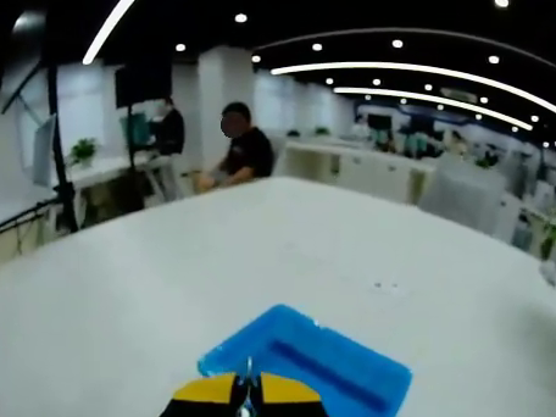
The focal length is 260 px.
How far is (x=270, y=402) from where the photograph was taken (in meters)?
0.068

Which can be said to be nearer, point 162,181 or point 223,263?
point 223,263

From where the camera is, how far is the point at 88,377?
0.606 ft

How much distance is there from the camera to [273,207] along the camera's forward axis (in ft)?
2.508

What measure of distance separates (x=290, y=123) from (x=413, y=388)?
18.767ft

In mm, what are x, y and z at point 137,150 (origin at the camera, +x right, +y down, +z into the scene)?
(-941, -429, 1552)

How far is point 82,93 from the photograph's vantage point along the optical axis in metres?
2.831

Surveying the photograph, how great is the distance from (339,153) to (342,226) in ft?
7.025

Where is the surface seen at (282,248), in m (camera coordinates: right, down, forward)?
(0.009, 0.080, 0.521)

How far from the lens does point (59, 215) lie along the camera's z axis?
1.516 m

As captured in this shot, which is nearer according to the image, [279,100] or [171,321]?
[171,321]

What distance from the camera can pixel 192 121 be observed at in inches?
163.96

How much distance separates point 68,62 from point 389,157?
15.017ft

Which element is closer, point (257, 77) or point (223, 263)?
point (223, 263)

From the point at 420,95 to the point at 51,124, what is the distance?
555.6 cm

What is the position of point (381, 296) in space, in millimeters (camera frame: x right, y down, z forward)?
(169, 135, 375)

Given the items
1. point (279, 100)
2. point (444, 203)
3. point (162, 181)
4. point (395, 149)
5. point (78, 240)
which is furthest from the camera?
point (279, 100)

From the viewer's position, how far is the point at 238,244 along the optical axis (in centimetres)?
52.8

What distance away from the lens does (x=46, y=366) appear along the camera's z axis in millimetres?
176

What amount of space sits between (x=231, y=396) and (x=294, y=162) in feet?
11.403

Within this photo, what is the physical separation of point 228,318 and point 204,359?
12.4 centimetres

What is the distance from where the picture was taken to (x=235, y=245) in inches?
20.58

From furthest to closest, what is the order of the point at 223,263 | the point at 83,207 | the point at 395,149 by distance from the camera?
the point at 395,149 → the point at 83,207 → the point at 223,263
